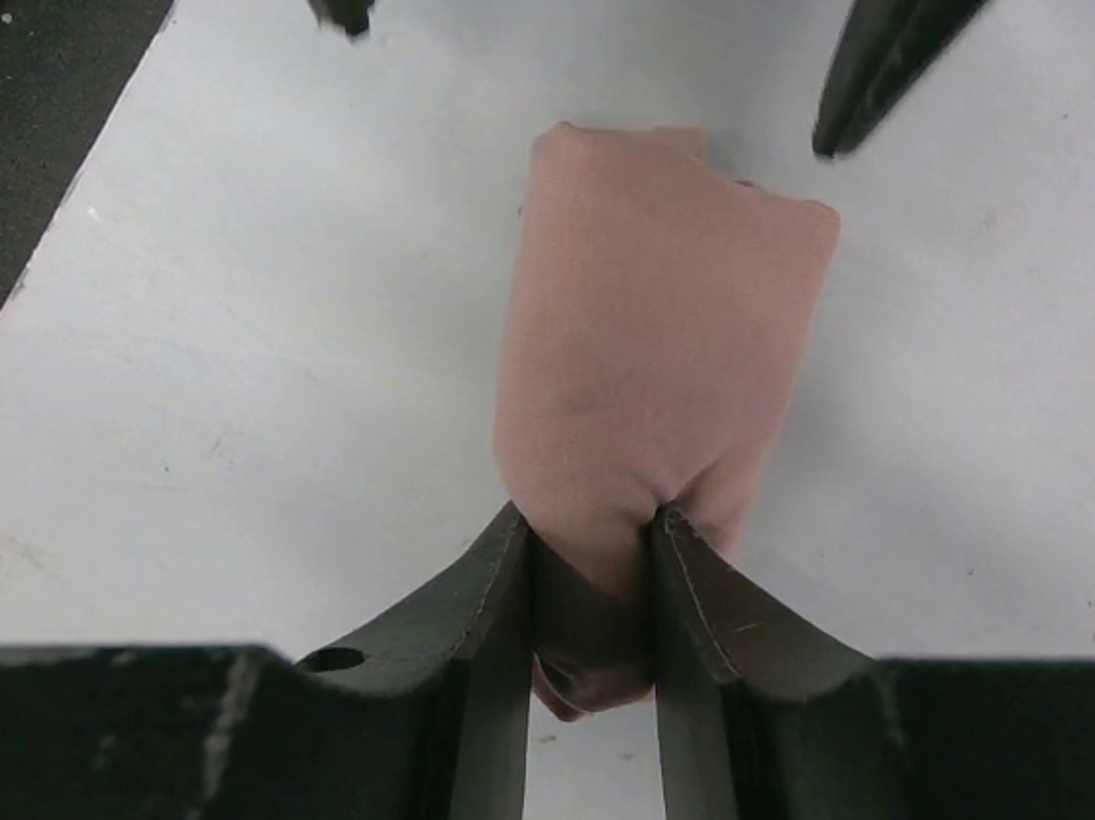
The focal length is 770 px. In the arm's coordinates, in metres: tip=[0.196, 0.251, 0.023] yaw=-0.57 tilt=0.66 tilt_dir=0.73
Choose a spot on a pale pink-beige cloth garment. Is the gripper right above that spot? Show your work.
Pale pink-beige cloth garment: at (670, 277)
Going straight down, the gripper lands at: (591, 515)
Offset right in the picture ~ 0.008 m
Offset up in the picture ~ 0.047 m
Picture right, in the arm's axes = (cos(yaw), sin(yaw)) = (cos(-0.57), sin(-0.57)) = (0.842, -0.540)
Picture up, in the arm's axes = (-sin(yaw), cos(yaw)) = (0.540, 0.842)
Move = offset right * picture right + offset up * picture up = 0.008 * (0.842, -0.540) + 0.047 * (0.540, 0.842) = (0.032, 0.035) m
Goal = tip + move = (0.196, 0.251) + (0.032, 0.035) = (0.228, 0.286) m
Length of the move = sqrt(0.032**2 + 0.035**2) = 0.047 m
Lined up (within 0.02 m)? 0.047 >= 0.02, so no
